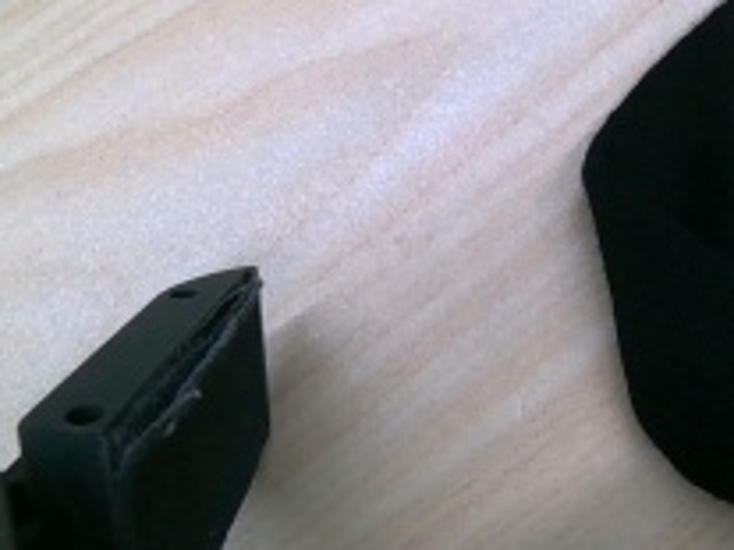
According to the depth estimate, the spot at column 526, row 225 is 10.8 cm from the camera.
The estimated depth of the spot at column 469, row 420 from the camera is 10.3 cm.
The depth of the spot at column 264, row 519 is 10.4 cm.
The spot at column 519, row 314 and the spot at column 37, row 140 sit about 7.6 cm from each other.
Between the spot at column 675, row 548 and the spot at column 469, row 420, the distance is 3.2 cm.
